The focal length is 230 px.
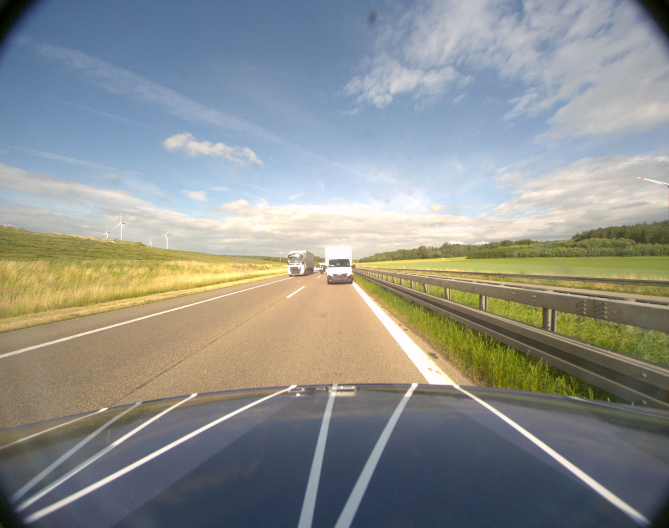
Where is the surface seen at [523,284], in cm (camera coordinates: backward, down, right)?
(-1959, 148, 1565)

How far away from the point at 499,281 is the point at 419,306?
21611mm

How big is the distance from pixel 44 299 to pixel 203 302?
8.66 meters

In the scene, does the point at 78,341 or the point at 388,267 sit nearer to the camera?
the point at 78,341

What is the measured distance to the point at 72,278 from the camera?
19472mm

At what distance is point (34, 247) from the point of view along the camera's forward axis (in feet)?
111

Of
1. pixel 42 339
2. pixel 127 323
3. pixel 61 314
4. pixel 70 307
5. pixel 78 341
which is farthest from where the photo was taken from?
pixel 70 307

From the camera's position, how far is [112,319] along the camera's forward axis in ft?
27.6

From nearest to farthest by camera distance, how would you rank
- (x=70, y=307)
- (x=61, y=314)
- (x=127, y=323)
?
1. (x=127, y=323)
2. (x=61, y=314)
3. (x=70, y=307)

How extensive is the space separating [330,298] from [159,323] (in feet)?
22.3

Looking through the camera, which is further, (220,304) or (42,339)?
(220,304)

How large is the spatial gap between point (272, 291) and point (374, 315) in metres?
9.67

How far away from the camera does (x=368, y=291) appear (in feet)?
43.6

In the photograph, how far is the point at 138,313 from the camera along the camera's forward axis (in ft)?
31.1

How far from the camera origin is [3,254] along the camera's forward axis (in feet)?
84.1

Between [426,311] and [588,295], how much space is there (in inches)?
510

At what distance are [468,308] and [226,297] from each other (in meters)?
12.2

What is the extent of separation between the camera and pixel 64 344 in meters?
5.62

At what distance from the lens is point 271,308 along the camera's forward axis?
30.9ft

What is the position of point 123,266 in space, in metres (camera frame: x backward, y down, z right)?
(-28.77, 0.00, -26.04)

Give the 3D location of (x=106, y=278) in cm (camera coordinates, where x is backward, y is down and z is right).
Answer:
(-2173, 106, -2117)

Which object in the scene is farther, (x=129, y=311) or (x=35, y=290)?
(x=35, y=290)

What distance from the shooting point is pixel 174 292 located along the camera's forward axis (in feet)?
57.7
